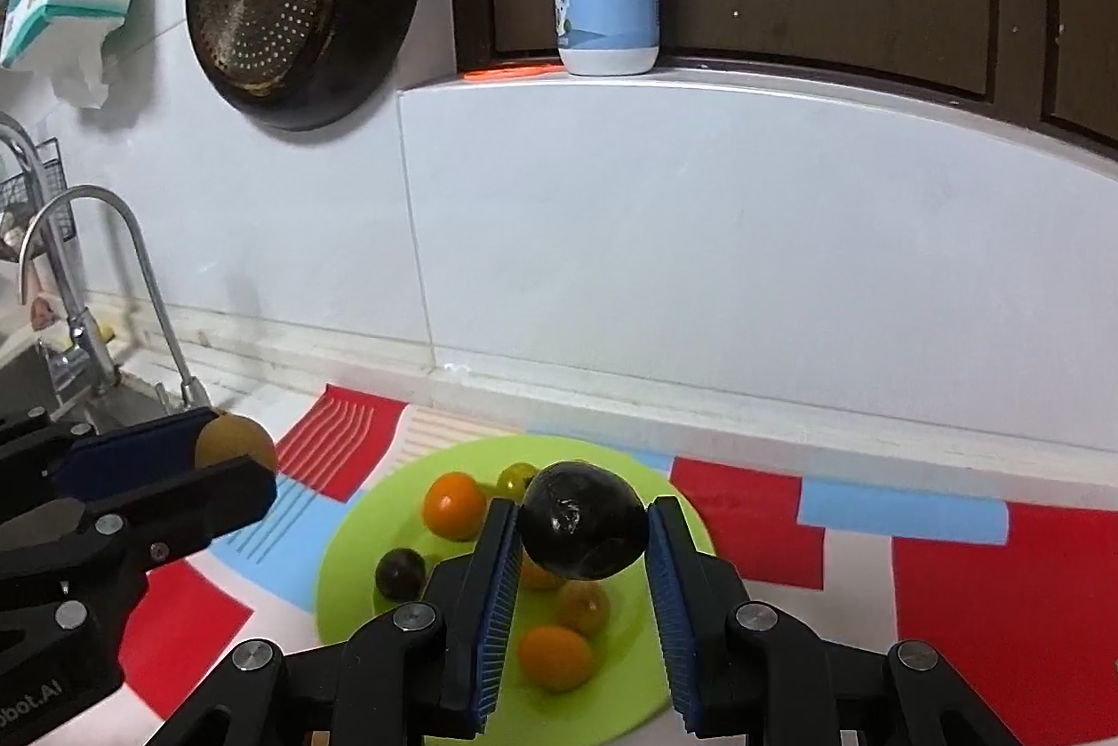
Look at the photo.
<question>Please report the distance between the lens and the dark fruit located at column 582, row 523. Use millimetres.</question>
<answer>105 millimetres from the camera.</answer>
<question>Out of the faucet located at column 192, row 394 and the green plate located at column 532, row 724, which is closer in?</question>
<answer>The green plate is in front.</answer>
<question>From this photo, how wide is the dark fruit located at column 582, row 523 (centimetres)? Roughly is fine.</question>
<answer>Close to 3 centimetres.</answer>
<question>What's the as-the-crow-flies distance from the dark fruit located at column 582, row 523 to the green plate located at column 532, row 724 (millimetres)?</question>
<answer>Looks like 161 millimetres.</answer>
